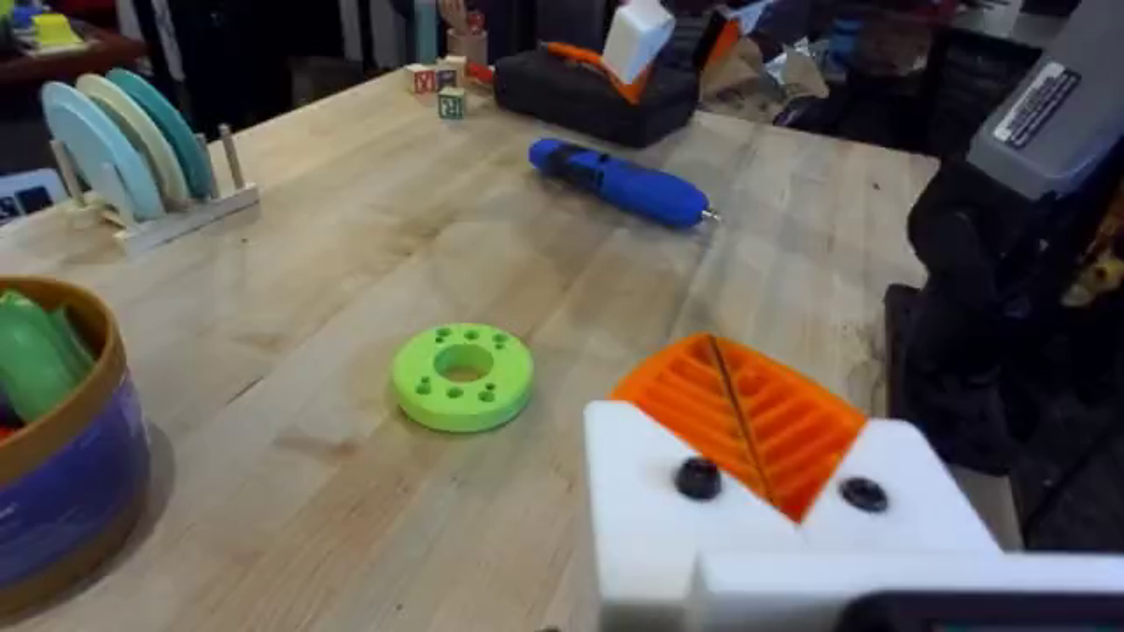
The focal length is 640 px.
- Do you know how wide the blue screwdriver is?
- 4.1cm
- Tell me the distance from the viewpoint to the blue screwdriver.
- 60.2cm
- Give me a length estimate for the blue screwdriver.
- 21.1cm
